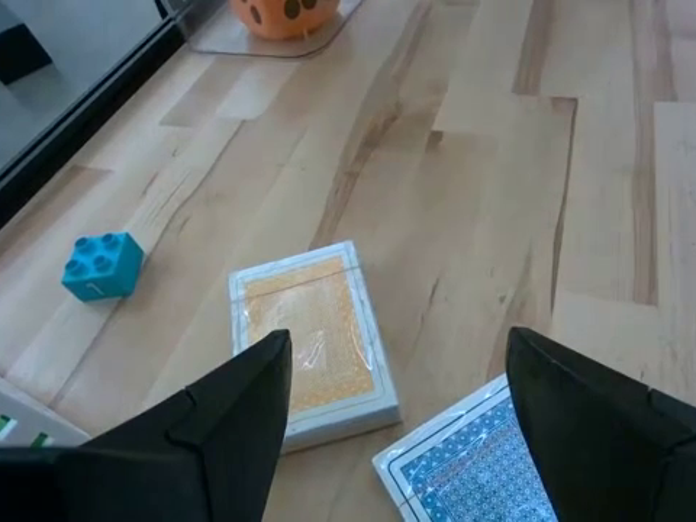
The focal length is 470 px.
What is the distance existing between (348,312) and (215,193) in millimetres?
149

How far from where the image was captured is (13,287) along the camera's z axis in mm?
293

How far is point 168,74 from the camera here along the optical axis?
425 millimetres

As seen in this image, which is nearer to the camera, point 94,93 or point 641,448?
point 641,448

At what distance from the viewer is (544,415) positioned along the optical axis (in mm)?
87

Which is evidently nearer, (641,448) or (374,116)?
(641,448)

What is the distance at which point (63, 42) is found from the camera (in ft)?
8.843

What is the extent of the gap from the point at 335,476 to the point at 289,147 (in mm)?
220

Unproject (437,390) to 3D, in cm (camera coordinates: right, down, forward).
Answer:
(3.9, 5.6, 20.1)

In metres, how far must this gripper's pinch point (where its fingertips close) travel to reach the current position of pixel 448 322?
0.117

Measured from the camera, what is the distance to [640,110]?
28.4cm

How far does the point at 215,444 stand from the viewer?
0.208 feet

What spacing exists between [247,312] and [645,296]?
18.4 centimetres

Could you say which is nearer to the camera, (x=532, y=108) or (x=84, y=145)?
(x=532, y=108)

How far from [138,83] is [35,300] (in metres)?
0.229

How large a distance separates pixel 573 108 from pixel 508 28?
0.114 meters

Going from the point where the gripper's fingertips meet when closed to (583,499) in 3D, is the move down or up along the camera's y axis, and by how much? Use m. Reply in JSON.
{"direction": "down", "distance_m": 0.019}

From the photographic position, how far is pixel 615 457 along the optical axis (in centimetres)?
6.7

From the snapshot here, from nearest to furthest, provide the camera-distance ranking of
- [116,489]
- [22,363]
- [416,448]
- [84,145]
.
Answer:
[116,489], [416,448], [22,363], [84,145]

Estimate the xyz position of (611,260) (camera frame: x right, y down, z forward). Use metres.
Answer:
(0.128, 0.000, 0.224)

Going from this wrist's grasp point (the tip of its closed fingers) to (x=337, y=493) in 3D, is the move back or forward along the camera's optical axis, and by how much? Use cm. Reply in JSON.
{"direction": "forward", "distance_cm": 7.4}

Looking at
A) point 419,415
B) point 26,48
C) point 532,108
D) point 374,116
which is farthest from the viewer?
point 26,48

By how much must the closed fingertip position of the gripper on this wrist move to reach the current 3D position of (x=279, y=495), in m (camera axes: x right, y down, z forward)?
(-0.040, 0.074, 0.078)

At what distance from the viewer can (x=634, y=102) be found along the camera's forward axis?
29.0 centimetres

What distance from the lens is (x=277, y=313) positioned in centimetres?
21.9

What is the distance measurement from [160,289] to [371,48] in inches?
10.21

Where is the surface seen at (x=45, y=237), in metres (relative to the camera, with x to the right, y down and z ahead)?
(-0.202, -0.016, 0.318)
